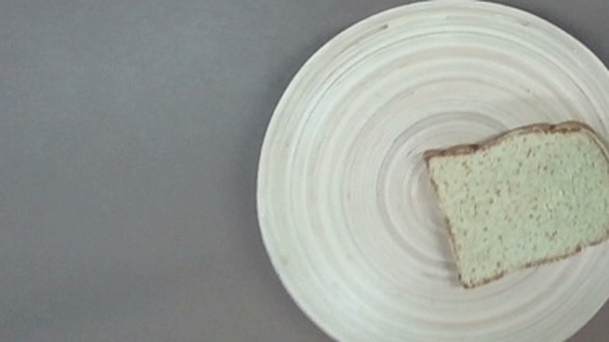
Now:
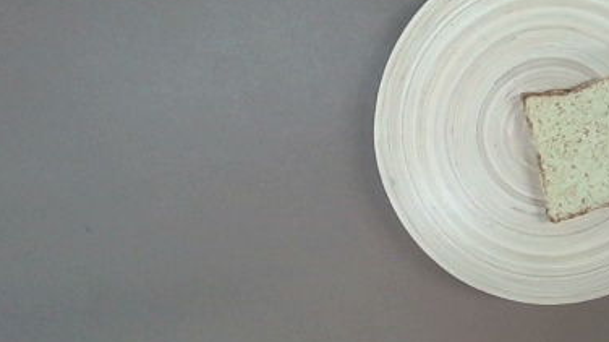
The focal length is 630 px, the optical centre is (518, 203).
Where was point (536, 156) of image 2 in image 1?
[445, 219]
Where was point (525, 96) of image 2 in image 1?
[428, 156]
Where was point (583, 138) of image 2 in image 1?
[495, 199]
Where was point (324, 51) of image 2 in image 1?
[193, 113]
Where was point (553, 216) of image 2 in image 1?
[466, 282]
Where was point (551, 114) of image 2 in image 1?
[458, 174]
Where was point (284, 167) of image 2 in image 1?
[156, 246]
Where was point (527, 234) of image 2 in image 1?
[439, 301]
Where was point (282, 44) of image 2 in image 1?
[141, 107]
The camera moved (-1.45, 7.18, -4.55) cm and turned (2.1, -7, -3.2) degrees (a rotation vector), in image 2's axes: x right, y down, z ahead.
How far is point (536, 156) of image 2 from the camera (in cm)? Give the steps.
Same point in image 1: (445, 219)
Lens distortion: small
With the camera's turn undone = (445, 219) rotated by (-2.1, 7, 3.2) degrees = (521, 240)
Disparity in y = 240 - 156 = 84 px
Pixels from centre = 240 - 203 = 37 px
Depth = (focal length * move down - pixels from centre * move ahead) / disparity = (630 * 7.18 - 37 * (-4.55)) / 84 = (4523.4 - (-168.35)) / 84 = 4691.75 / 84 = 55.9 cm
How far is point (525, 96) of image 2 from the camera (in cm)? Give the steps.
Same point in image 1: (428, 156)
Lens distortion: small
With the camera's turn undone = (428, 156) rotated by (-2.1, 7, 3.2) degrees = (508, 177)
Disparity in y = 177 - 96 = 81 px
Pixels from centre = 177 - 203 = -26 px
Depth = (focal length * move down - pixels from centre * move ahead) / disparity = (630 * 7.18 - (-26) * (-4.55)) / 81 = (4523.4 - 118.3) / 81 = 4405.1 / 81 = 54.4 cm
